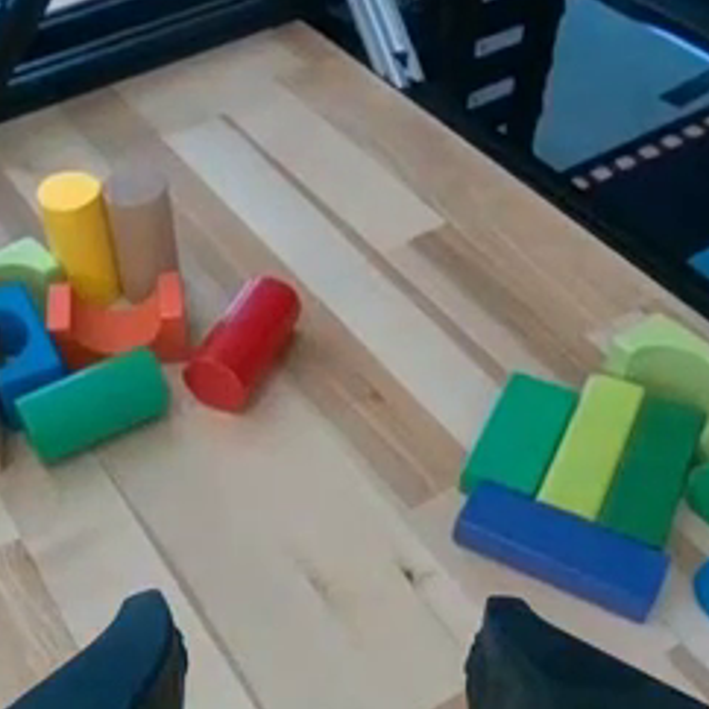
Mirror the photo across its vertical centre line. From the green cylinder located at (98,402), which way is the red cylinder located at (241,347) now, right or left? left
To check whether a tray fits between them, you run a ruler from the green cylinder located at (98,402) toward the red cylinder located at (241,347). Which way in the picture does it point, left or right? right
